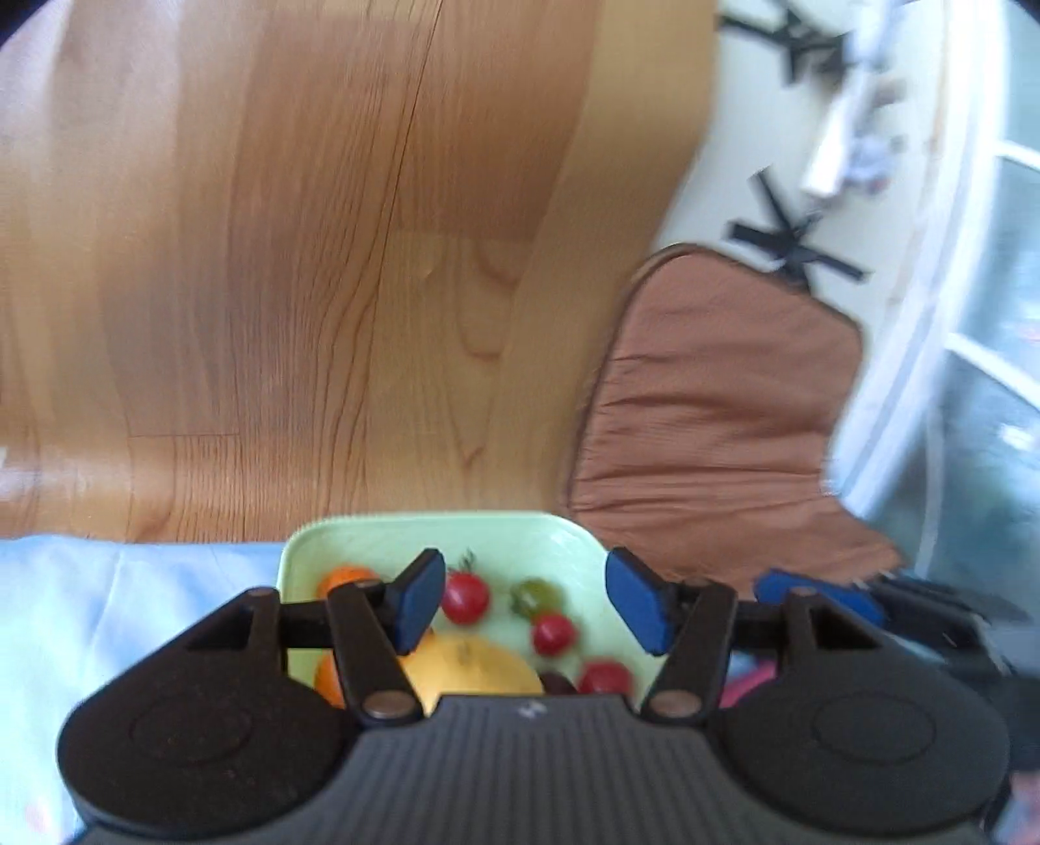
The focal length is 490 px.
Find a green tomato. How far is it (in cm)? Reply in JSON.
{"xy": [537, 595], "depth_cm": 26.0}
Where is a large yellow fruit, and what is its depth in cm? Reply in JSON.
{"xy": [481, 663], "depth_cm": 16.5}
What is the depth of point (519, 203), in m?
0.253
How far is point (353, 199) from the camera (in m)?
0.219
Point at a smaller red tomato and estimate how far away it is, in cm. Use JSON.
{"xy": [554, 634], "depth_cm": 23.9}
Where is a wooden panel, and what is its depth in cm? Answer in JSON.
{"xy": [325, 260], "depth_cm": 23.5}
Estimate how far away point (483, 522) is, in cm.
26.5
